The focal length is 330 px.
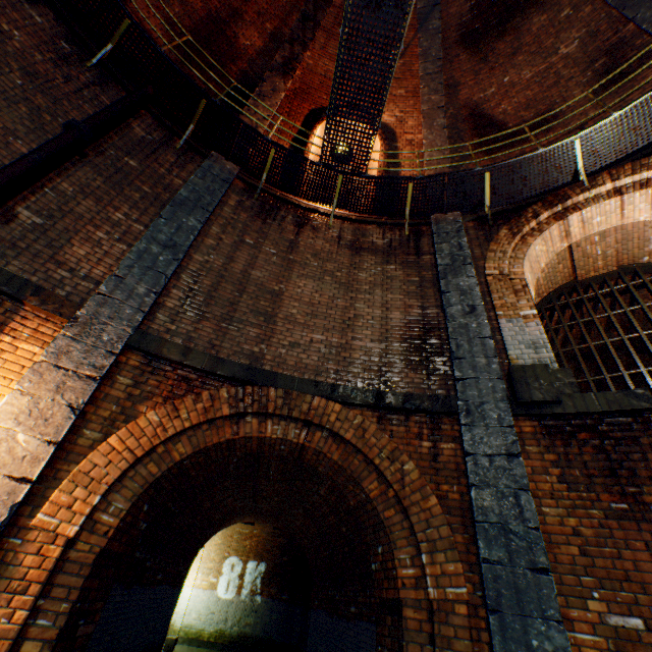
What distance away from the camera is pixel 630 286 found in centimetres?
773

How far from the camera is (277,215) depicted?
764 cm

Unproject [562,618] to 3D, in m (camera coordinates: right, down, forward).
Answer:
(2.36, 2.92, 3.25)

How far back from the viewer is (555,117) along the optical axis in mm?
8203

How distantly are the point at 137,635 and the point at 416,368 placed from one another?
8.80 metres

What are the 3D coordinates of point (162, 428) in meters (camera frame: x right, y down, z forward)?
(-2.04, 1.27, 4.06)

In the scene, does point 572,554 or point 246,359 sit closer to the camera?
point 572,554

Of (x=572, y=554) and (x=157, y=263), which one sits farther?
(x=157, y=263)

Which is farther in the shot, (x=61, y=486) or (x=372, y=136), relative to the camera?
(x=372, y=136)

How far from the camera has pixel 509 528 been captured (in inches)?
144

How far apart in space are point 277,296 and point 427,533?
432 cm

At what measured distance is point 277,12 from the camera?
30.7ft

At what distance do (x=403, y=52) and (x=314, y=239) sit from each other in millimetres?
7471

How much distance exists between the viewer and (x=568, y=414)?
4379 millimetres

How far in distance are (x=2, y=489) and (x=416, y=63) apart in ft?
43.3

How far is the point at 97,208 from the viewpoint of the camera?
206 inches

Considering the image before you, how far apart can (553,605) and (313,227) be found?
23.9 feet

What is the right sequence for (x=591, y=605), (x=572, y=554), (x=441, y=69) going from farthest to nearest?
(x=441, y=69) → (x=572, y=554) → (x=591, y=605)

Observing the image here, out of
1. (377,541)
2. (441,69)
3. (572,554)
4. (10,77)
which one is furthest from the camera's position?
(441,69)

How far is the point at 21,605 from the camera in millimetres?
2850

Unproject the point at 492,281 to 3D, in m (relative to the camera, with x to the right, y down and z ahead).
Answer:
(3.17, -0.84, 6.21)

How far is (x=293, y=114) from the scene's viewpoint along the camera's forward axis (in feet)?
31.2

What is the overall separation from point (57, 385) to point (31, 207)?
8.90 feet
